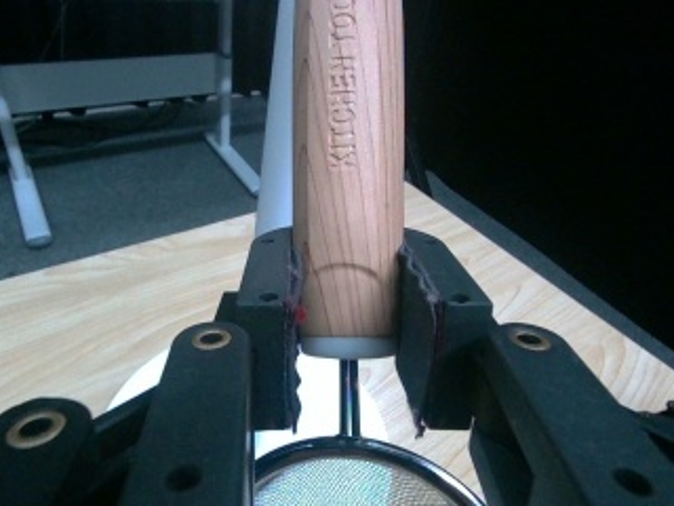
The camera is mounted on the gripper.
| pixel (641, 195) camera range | 1.279 m. |
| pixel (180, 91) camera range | 1.556 m. |
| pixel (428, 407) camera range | 0.083 m. |
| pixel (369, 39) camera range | 0.097 m. |
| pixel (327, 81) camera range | 0.096 m. |
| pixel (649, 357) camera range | 0.481 m. |
